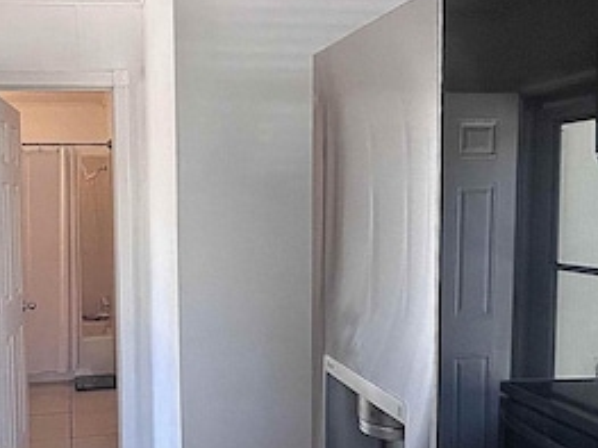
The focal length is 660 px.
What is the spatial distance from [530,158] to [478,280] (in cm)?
19

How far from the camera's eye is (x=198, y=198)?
2.21 metres

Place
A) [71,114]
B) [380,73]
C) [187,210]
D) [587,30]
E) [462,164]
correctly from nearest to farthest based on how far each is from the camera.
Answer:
[587,30], [462,164], [380,73], [187,210], [71,114]

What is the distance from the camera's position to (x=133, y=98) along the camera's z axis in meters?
2.96

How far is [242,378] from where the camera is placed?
2291 millimetres

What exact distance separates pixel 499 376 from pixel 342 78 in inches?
26.1

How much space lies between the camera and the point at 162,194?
246 centimetres

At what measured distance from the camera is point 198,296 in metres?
2.23

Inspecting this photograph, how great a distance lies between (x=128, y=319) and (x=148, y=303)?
199mm

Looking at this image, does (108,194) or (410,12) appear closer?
(410,12)

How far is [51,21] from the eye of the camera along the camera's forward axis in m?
2.85

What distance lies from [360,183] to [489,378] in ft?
1.51

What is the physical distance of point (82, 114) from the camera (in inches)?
200

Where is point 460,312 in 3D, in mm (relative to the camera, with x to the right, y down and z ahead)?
(218, 126, 1012)

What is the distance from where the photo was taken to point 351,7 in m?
2.37

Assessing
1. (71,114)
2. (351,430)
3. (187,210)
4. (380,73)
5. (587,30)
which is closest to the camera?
(587,30)

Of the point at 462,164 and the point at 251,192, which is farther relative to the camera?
the point at 251,192

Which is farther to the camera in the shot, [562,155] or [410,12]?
[410,12]

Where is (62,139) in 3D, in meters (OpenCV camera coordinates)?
(-1.89, -0.67, 4.99)

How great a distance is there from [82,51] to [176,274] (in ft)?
4.32

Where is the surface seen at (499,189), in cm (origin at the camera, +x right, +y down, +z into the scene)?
(25, -5, 94)

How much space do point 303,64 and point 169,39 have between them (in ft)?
1.53

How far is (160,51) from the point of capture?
7.98 feet
